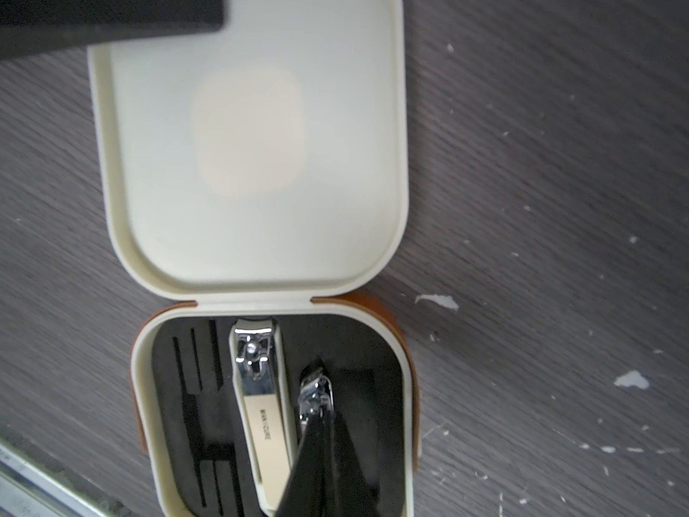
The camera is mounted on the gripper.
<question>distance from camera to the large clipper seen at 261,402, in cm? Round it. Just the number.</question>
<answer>11</answer>
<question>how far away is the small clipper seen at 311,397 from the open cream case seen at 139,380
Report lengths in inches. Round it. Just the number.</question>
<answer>3</answer>
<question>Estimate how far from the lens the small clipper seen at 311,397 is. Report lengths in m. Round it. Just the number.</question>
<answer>0.10</answer>
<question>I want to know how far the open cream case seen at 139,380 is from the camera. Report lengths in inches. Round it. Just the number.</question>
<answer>4</answer>
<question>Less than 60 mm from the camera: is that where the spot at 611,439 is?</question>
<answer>no</answer>
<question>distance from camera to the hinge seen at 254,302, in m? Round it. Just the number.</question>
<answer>0.10</answer>
